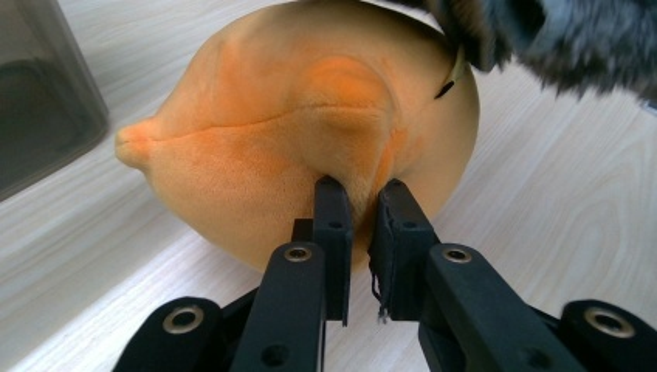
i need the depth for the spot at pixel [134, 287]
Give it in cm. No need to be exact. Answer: Somewhere near 17 cm.
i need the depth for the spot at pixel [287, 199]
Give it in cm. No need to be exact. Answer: Somewhere near 10 cm.
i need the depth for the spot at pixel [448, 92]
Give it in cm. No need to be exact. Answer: Somewhere near 10 cm.
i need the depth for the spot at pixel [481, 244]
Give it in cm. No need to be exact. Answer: Somewhere near 20 cm.
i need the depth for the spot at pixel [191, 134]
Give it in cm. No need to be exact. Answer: Somewhere near 10 cm.
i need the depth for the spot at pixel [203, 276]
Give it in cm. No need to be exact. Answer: Somewhere near 17 cm.
